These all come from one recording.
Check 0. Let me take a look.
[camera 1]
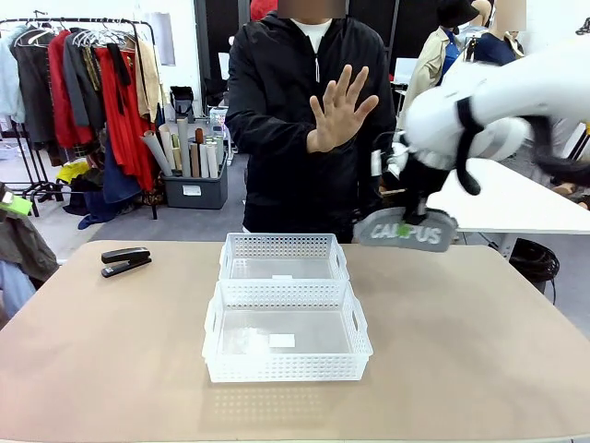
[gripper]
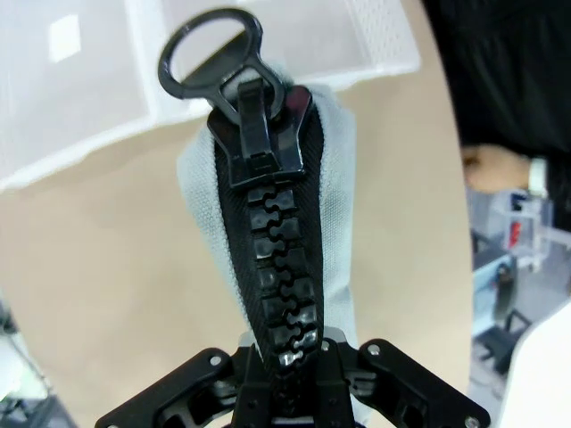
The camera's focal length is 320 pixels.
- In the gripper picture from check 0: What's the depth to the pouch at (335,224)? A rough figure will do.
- 10 cm
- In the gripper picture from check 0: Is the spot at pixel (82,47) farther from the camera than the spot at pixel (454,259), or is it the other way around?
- The spot at pixel (454,259)
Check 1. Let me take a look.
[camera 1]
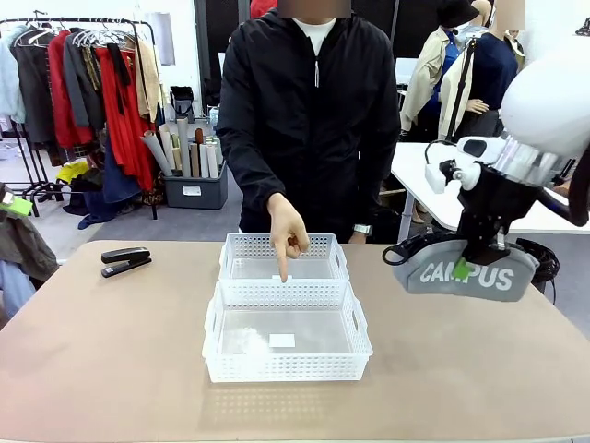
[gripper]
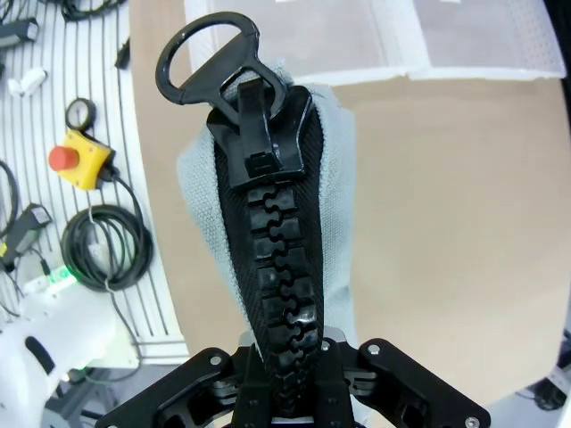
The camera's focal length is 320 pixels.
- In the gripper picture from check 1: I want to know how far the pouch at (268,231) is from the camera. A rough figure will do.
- 8 cm
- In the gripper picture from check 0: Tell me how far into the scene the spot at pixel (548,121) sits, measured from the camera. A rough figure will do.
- 28 cm
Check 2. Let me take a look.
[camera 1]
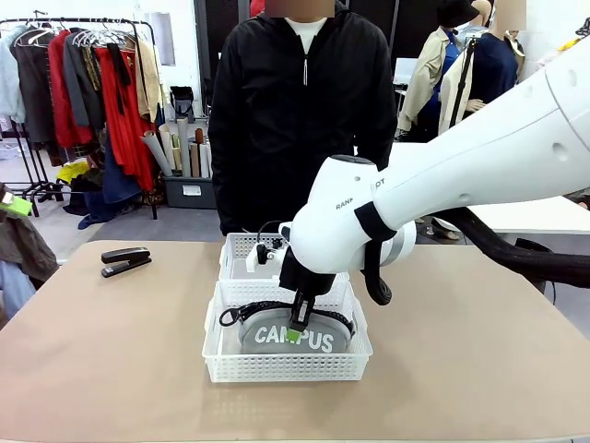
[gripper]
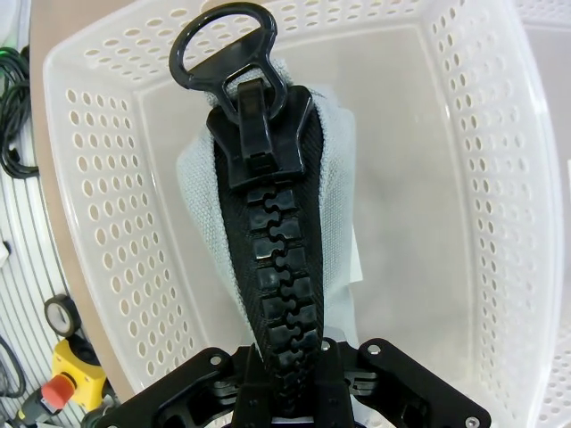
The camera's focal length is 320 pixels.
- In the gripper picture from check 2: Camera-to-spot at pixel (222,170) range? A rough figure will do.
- 9 cm
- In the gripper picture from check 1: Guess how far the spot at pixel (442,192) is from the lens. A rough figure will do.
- 35 cm
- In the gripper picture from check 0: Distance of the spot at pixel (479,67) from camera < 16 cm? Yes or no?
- No
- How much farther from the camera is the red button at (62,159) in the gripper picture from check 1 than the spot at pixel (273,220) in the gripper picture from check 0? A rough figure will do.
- 30 cm
